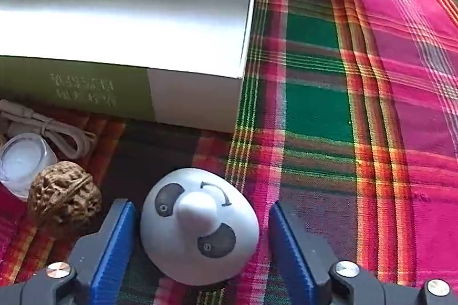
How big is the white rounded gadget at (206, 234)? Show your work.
Physical size: about 4.1 cm
Endpoints: (148, 195), (246, 262)
Apparent size = sqrt((246 - 148)^2 + (262 - 195)^2) = 119 px
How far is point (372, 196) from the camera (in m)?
0.13
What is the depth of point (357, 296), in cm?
6.3
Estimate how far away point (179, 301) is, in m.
0.10
